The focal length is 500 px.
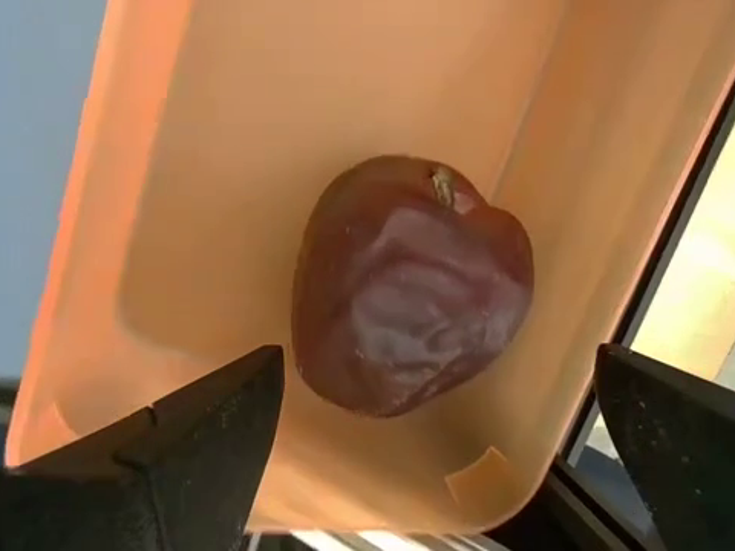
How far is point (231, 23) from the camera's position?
0.13 metres

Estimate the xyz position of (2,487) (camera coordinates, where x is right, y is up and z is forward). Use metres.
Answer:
(-0.029, -0.017, 0.040)

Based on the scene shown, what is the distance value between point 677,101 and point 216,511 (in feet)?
0.45

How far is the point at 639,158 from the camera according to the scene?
12.6 cm

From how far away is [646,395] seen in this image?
0.08 m

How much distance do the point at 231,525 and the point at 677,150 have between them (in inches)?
5.06

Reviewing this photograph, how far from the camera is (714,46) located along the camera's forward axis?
11.5cm

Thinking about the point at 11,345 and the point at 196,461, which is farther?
the point at 11,345

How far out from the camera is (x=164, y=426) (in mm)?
68

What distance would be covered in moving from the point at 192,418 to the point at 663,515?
78 millimetres

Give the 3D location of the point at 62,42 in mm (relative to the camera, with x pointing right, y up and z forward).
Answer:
(-74, 57, 122)

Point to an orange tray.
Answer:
(204, 169)

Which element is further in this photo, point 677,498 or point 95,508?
point 677,498

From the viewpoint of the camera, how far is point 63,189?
0.13 m

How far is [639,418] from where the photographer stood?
0.283 feet

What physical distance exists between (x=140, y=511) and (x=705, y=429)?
78 mm

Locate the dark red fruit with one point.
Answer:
(411, 283)

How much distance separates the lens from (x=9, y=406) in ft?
0.48

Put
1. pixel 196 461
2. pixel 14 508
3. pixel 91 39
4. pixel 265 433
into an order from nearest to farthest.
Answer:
pixel 14 508 < pixel 196 461 < pixel 265 433 < pixel 91 39
